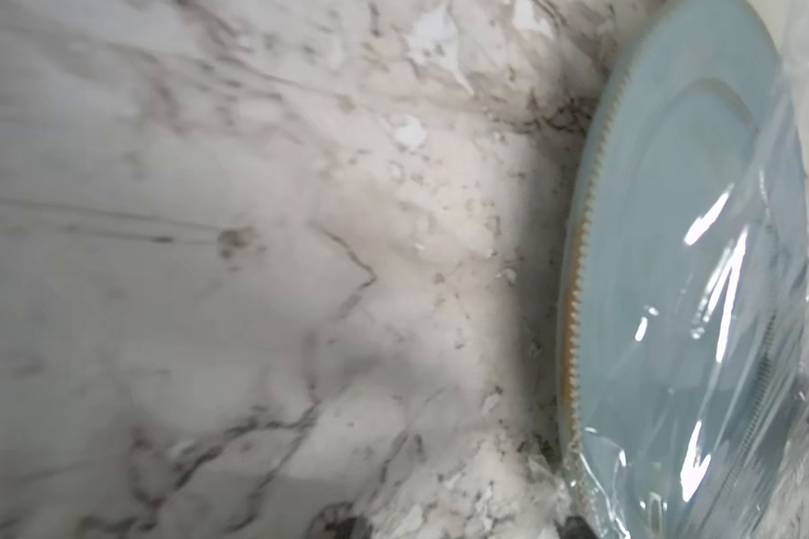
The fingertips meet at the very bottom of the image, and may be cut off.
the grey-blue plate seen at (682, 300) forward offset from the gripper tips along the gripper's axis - 84 millimetres
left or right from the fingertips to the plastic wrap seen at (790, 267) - right
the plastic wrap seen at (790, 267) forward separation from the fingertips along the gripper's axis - 157 millimetres
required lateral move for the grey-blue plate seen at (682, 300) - right
